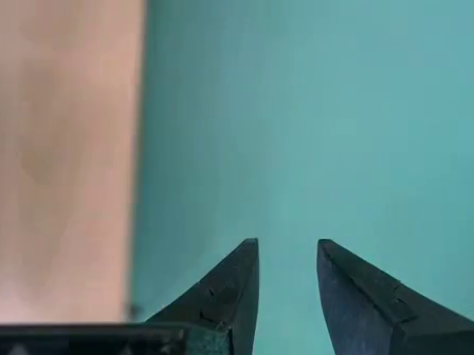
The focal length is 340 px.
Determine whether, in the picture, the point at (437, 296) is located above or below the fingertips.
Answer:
below
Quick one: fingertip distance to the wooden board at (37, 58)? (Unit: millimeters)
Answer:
201 mm
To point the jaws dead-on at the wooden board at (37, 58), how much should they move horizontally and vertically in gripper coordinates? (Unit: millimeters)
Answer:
145 mm to the left and 62 mm up
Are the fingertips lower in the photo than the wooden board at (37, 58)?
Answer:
yes
